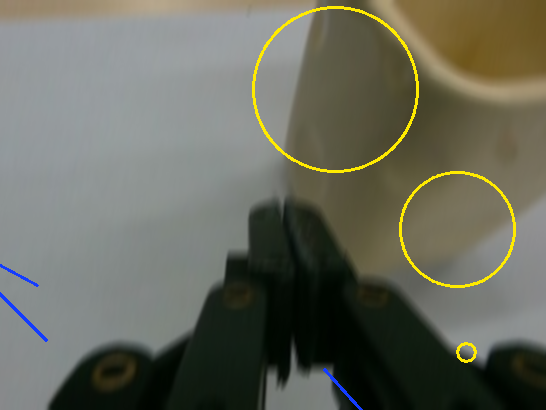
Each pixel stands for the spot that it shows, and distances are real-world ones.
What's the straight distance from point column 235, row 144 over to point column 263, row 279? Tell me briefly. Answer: Around 14.7 centimetres, point to point.
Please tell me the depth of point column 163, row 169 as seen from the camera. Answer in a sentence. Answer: The camera is 20.0 centimetres from point column 163, row 169.
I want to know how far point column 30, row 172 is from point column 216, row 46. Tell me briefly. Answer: Around 14.7 centimetres.
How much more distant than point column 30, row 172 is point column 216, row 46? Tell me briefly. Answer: Something like 7.4 centimetres.
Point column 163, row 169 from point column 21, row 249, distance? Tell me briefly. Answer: approx 7.7 centimetres
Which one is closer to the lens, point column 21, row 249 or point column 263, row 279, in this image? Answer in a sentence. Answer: Point column 263, row 279 is the nearer one.
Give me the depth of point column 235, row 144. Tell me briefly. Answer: Estimated at 21.6 centimetres.
